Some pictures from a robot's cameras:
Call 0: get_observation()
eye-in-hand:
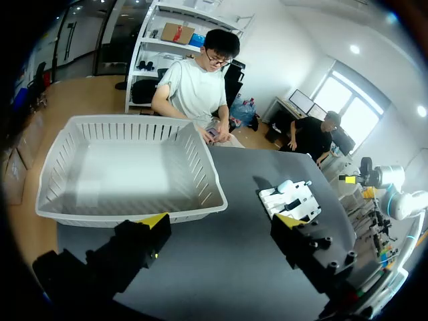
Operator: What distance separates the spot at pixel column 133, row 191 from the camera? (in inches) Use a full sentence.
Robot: The distance from the camera to the spot at pixel column 133, row 191 comes out to 9.3 inches.
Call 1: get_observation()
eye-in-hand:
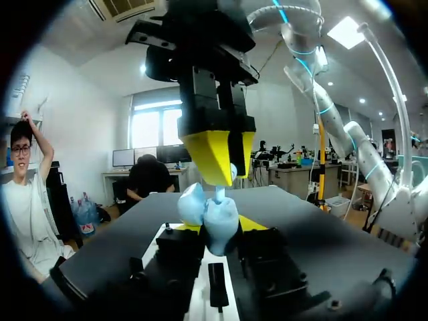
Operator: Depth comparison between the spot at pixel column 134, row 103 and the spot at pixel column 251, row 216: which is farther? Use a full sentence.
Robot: Given the spot at pixel column 134, row 103 and the spot at pixel column 251, row 216, the farther one from the lens is the spot at pixel column 134, row 103.
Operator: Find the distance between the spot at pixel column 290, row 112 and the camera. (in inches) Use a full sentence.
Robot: The spot at pixel column 290, row 112 sits 110.1 inches from the camera.
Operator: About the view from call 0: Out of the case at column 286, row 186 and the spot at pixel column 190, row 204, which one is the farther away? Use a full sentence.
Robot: Ranking the case at column 286, row 186 and the spot at pixel column 190, row 204 by depth, the farther comes out as the case at column 286, row 186.
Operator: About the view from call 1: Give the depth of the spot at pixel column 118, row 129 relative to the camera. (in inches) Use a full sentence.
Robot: The image puts the spot at pixel column 118, row 129 at a depth of 98.5 inches.
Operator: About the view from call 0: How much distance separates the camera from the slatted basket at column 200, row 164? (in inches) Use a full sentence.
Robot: The slatted basket at column 200, row 164 lies at roughly 11.6 inches from the camera.
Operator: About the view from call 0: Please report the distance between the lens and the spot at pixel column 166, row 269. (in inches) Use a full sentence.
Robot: The distance between the lens and the spot at pixel column 166, row 269 is 6.6 inches.
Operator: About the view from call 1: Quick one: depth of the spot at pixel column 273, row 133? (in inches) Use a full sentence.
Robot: The camera is separated from the spot at pixel column 273, row 133 by 110.6 inches.
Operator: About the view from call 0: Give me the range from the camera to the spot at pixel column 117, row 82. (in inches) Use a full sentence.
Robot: The spot at pixel column 117, row 82 has a depth from the camera of 70.8 inches.
